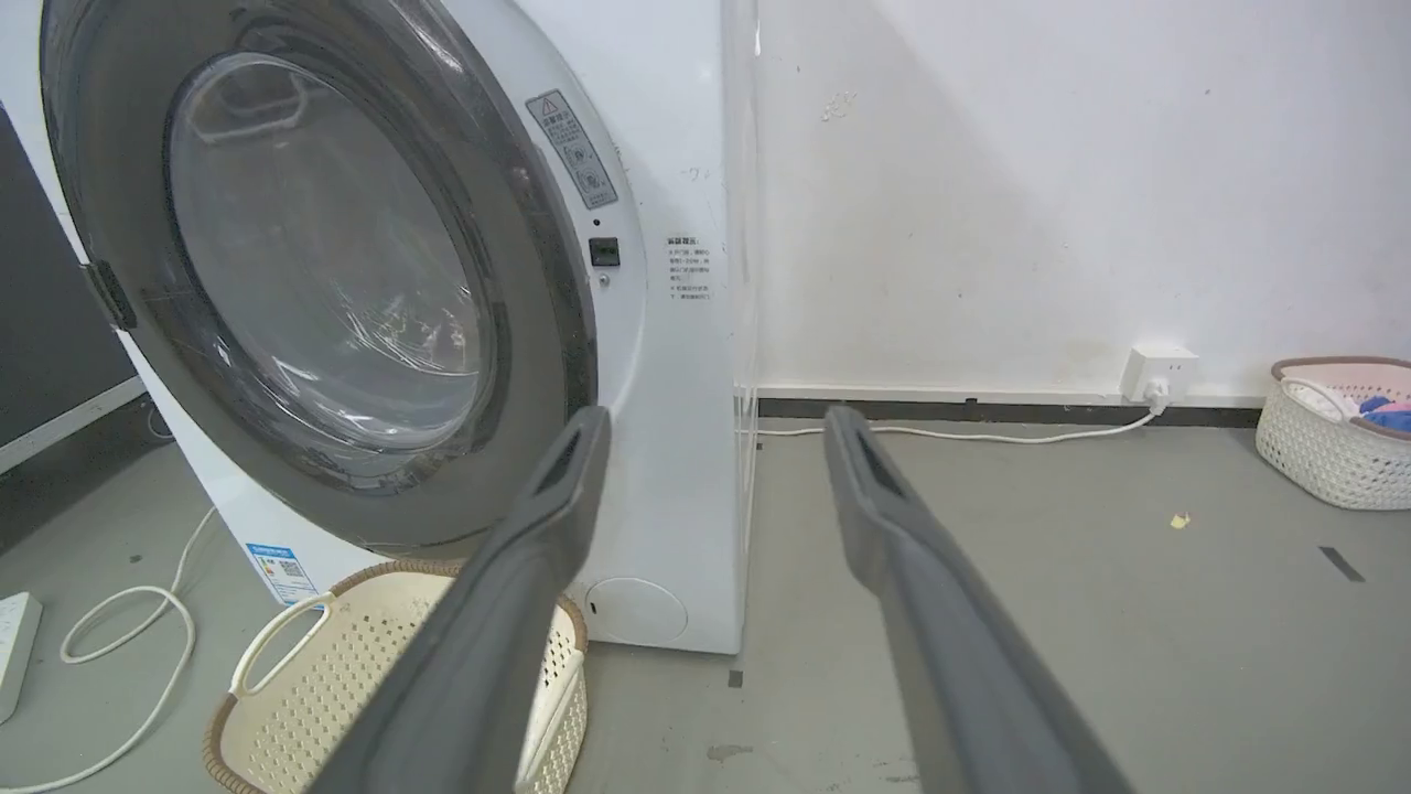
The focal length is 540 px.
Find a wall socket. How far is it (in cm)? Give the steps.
Position in the image: (1159, 362)
Edges: (1124, 372), (1195, 374)
Size in pixels = √((1195 - 1124)² + (374 - 372)²) = 71 px
Actual size ≈ 11.2 cm
Depth = focal length · actual size / size in pixels = 540 · 11.2 / 71 = 85.2 cm
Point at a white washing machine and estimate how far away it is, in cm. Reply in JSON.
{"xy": [404, 224], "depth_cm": 44.2}
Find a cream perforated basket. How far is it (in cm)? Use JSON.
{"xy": [281, 720], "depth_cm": 49.2}
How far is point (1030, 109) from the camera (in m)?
0.754
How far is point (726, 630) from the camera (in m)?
0.584
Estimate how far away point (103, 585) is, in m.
0.777
